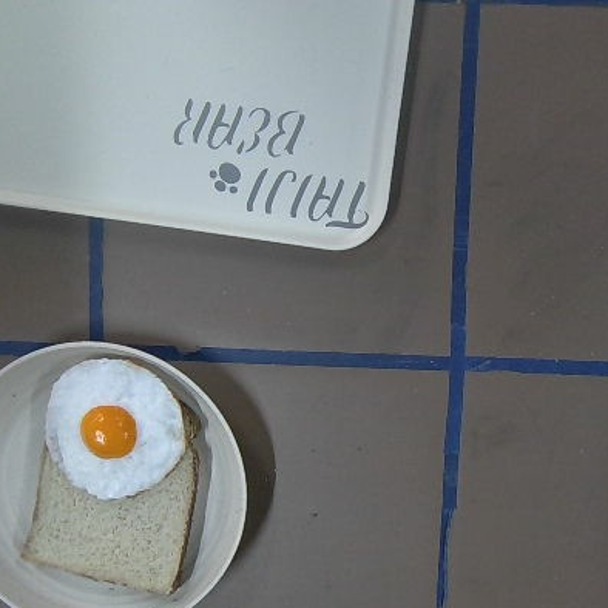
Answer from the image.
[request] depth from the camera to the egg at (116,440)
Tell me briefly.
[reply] Looks like 46cm.
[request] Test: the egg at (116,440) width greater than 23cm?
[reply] nope
